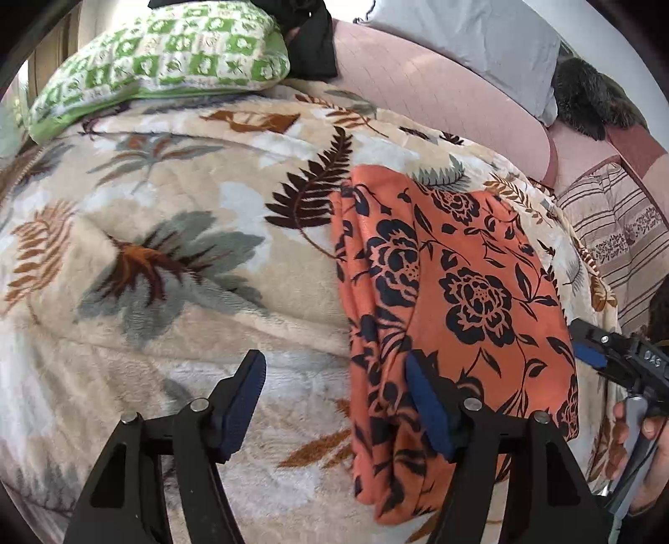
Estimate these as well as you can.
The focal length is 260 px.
### The orange floral garment near (450, 293) — depth, in inches? A rough figure will do. Spell it out.
six inches

### Between point (485, 390) and point (383, 72), which is at greater depth?
point (383, 72)

### What's the additional depth of point (429, 239) compared with point (148, 314), in inches? A rough figure will do. Spell it out.
two inches

### Work out which of point (360, 109) and point (353, 253) is closer to the camera.
point (353, 253)

